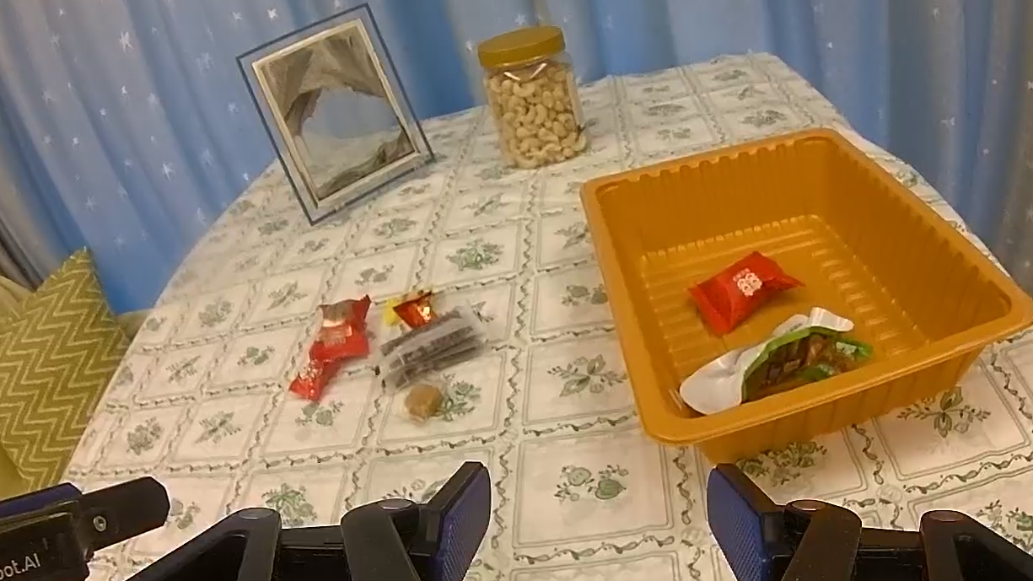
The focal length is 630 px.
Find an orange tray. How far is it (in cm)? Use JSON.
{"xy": [874, 254], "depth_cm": 41.6}
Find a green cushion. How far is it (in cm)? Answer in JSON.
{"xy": [63, 330], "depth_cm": 82.6}
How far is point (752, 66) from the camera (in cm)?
80.7
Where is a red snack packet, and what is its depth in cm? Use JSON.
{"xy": [752, 280], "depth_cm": 40.5}
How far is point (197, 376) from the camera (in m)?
0.501
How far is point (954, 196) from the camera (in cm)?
100.6
